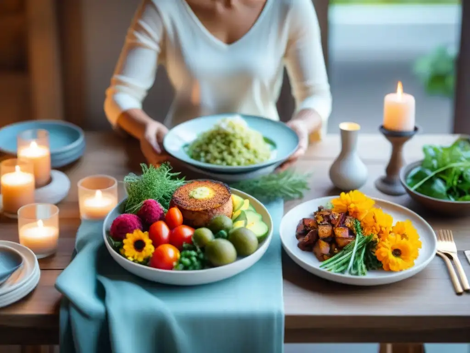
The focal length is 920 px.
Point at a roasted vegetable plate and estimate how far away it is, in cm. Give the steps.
Location: (357, 239)
Endpoints: (281, 231), (435, 248)
Apparent size = sqrt((435 - 281)^2 + (248 - 231)^2) = 155 px
True size ≈ 26.1 cm
Depth = focal length * true size / apparent size = 920 * 26.1 / 155 = 154.9 cm
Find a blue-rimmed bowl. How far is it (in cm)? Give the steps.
Location: (257, 123)
Endpoints: (163, 141), (297, 141)
Apparent size = 297 - 163 = 134 px
True size ≈ 28.1 cm
Depth = focal length * true size / apparent size = 920 * 28.1 / 134 = 192.9 cm
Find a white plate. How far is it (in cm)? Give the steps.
Location: (197, 273)
Endpoints: (117, 262), (266, 248)
Apparent size = sqrt((266 - 117)^2 + (262 - 248)^2) = 150 px
True size ≈ 24.4 cm
Depth = focal length * true size / apparent size = 920 * 24.4 / 150 = 149.7 cm
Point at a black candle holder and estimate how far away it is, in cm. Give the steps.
Location: (394, 162)
Endpoints: (389, 194), (399, 132)
Apparent size = sqrt((399 - 389)^2 + (194 - 132)^2) = 63 px
True size ≈ 12.5 cm
Depth = focal length * true size / apparent size = 920 * 12.5 / 63 = 182.5 cm
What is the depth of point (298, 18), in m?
2.090
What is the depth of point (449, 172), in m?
1.741
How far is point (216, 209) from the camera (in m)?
1.571
